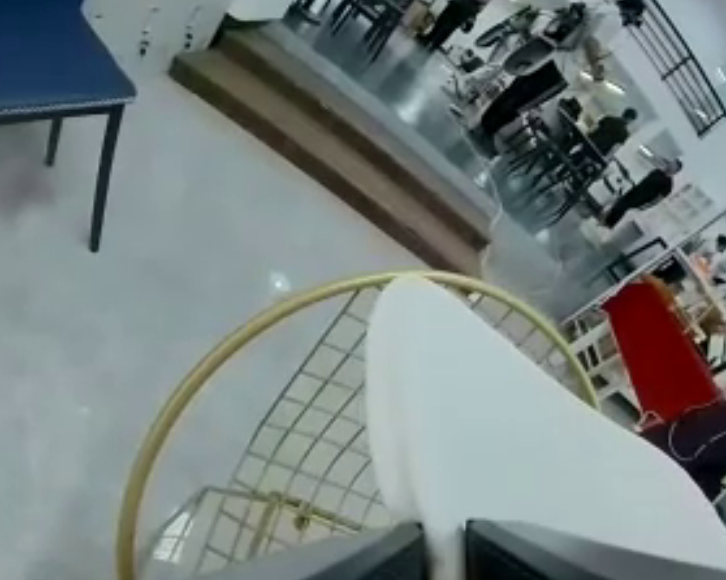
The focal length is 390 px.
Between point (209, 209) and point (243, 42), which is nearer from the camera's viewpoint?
point (209, 209)

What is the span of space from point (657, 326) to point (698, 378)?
0.375 meters

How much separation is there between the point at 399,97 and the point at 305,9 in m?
0.933

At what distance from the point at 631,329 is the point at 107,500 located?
210.4cm

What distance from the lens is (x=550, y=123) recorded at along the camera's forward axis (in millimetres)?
3390

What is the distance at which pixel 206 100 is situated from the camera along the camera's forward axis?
65.76 inches

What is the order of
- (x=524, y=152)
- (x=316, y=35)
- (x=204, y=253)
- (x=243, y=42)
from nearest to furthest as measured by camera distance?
(x=204, y=253) < (x=243, y=42) < (x=316, y=35) < (x=524, y=152)

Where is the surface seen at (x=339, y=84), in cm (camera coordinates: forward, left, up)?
(214.8, 15.6, 116.0)

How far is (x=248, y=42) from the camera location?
185.2 cm

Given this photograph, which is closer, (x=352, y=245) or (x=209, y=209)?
(x=209, y=209)

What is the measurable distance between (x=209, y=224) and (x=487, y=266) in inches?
67.36

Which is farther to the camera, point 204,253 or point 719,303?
point 719,303

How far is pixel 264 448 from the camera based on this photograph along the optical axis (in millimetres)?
903

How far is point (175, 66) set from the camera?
5.270ft

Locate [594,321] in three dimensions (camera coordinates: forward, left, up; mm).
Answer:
(2612, -1722, -208)

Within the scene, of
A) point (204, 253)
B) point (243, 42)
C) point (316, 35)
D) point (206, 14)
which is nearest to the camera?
point (204, 253)

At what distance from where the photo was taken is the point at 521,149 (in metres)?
3.888

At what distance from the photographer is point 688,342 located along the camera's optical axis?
1418 millimetres

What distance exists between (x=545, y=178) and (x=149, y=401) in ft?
13.417

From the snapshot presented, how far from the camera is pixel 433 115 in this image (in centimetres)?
282.5

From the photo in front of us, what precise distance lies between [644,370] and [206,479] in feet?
5.738

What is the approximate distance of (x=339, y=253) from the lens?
1571mm

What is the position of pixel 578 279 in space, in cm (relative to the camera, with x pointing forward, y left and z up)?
(265.6, -159.6, 10.6)
